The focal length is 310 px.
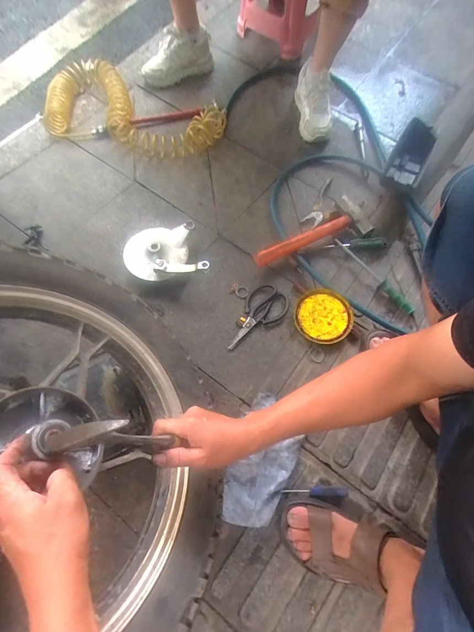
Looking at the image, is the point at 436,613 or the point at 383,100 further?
the point at 383,100

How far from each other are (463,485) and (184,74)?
3.983 feet

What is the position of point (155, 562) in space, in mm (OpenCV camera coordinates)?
(-104, 312, 393)

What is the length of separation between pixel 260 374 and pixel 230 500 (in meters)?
0.235

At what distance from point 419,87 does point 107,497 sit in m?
1.432

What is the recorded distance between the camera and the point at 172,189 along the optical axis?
0.839 metres

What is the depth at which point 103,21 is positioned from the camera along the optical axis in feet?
3.503

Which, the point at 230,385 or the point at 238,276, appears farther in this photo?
the point at 238,276

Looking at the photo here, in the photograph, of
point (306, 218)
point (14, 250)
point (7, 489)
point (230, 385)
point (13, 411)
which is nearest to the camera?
point (7, 489)

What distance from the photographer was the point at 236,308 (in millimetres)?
715

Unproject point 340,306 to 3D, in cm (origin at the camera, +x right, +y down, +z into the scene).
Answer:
(23.5, -2.1, 70.3)

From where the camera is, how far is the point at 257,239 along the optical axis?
791 mm

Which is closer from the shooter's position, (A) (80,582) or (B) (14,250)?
(A) (80,582)

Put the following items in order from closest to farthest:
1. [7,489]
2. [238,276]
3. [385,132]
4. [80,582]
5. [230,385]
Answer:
[80,582]
[7,489]
[230,385]
[238,276]
[385,132]

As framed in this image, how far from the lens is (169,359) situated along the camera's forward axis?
21.71 inches

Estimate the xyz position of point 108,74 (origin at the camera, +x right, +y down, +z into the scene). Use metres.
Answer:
(-0.393, -0.739, 0.950)

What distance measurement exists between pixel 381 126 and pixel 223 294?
0.742 meters

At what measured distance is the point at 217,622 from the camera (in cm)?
51.5

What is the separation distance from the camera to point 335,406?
1.286ft

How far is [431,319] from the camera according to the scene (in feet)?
1.421

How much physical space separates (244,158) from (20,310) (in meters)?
0.716

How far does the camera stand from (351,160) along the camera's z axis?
0.882 meters

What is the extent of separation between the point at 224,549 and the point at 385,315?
1.904ft
